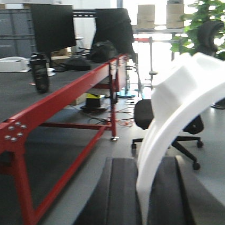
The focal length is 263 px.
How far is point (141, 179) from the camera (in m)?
0.089
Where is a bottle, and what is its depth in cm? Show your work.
Position in the image: (40, 72)
Edges: (35, 53), (45, 92)
Span in pixels = √((45 - 35)² + (92 - 53)²) = 40 px
True span ≈ 21.8 cm
Depth = focal length × true span / span in pixels = 263 × 21.8 / 40 = 143.3 cm
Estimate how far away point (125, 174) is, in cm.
9.7
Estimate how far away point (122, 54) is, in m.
2.574
